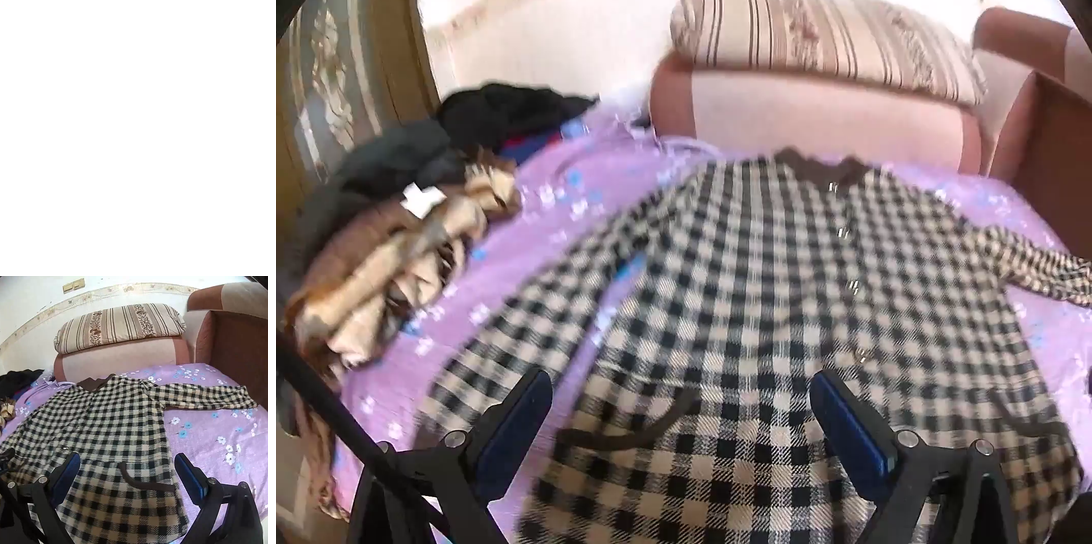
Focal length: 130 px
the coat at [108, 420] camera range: 33.4 cm.
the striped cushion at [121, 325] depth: 55.9 cm.
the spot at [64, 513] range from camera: 13.3 cm.
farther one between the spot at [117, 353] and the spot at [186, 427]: The spot at [117, 353].
